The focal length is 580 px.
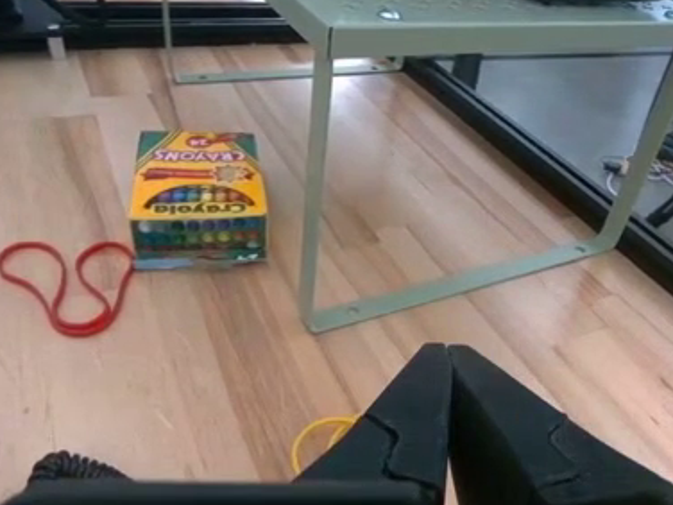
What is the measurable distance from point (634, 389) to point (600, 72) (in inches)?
134.98

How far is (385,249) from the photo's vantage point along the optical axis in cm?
36.3

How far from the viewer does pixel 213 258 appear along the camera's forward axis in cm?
33.6

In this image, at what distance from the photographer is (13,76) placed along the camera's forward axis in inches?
19.78

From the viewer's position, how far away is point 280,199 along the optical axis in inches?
15.58

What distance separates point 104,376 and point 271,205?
0.16 metres

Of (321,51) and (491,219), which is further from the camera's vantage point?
(491,219)

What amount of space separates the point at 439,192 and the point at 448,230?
4.7cm

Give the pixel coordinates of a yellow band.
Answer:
(317, 443)

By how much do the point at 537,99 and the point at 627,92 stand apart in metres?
0.63

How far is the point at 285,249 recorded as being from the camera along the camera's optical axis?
0.35 metres

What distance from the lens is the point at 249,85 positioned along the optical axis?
0.54m

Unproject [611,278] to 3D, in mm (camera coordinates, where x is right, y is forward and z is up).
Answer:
(178, 359, -17)

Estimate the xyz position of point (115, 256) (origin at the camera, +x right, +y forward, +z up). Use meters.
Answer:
(-0.121, 0.336, -0.003)

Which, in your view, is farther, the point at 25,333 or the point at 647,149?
the point at 647,149

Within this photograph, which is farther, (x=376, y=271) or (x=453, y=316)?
(x=376, y=271)

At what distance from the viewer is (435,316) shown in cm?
31.8

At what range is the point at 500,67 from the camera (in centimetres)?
308.3
